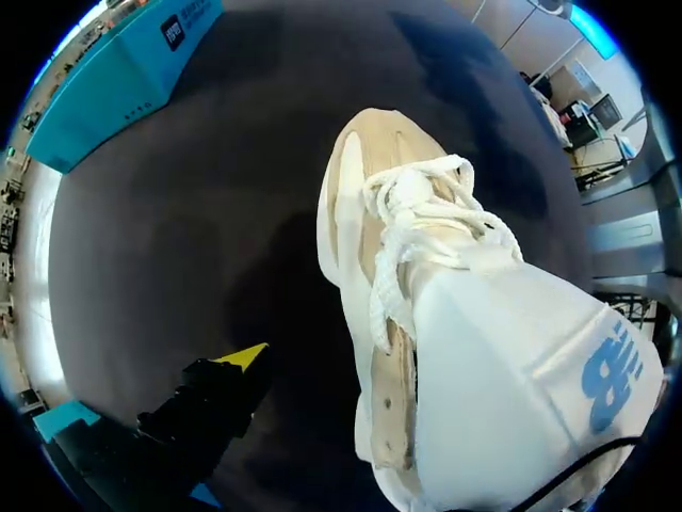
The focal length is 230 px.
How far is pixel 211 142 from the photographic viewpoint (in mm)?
167

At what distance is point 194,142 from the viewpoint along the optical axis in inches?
6.51

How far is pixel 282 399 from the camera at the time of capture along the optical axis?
0.503ft

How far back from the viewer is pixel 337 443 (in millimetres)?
152

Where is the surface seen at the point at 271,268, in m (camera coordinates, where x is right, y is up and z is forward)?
(-0.051, -0.005, 0.162)

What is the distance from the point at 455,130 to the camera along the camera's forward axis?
19.0 centimetres

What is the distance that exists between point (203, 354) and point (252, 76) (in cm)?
28.9

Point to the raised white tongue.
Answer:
(512, 364)

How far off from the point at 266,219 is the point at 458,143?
203 mm

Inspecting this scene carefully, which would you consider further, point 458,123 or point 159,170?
point 458,123

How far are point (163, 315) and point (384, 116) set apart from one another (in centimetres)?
22.4

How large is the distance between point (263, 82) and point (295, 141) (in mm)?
100

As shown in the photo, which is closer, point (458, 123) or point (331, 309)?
point (331, 309)

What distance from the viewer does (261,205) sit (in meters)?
0.166

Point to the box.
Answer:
(117,75)

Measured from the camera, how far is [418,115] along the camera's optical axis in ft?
0.614

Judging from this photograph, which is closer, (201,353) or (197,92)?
(201,353)

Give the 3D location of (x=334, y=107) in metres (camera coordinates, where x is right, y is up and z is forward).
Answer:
(-0.005, 0.148, 0.180)

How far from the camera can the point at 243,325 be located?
15.6cm
